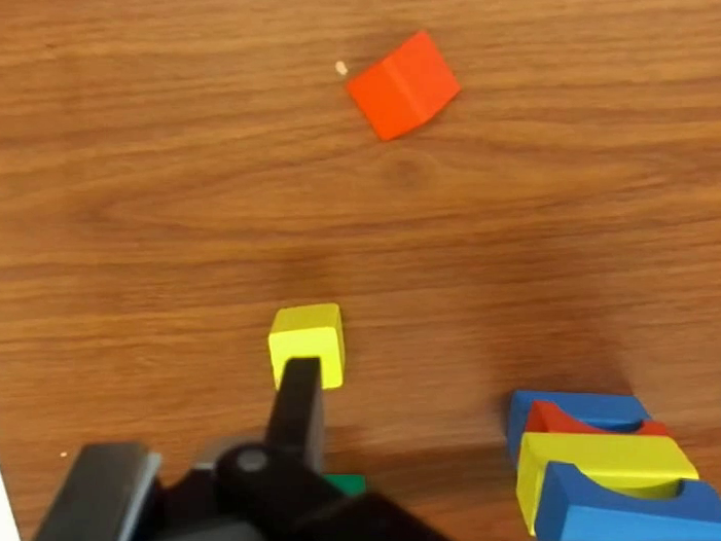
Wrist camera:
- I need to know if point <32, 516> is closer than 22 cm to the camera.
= No
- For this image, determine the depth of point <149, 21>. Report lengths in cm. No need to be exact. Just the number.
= 32
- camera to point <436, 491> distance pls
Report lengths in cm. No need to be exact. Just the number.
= 38
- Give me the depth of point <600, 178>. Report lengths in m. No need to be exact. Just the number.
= 0.33
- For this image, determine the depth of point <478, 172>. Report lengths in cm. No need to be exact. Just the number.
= 33
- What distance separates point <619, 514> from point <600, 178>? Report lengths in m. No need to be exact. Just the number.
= 0.15
